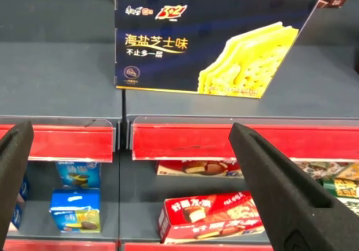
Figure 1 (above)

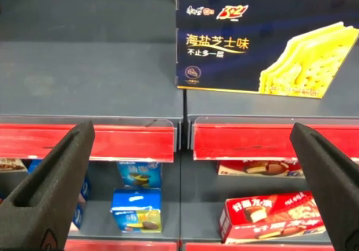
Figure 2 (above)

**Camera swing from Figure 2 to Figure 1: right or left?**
right

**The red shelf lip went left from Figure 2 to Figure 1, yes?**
yes

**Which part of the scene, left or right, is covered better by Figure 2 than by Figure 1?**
left

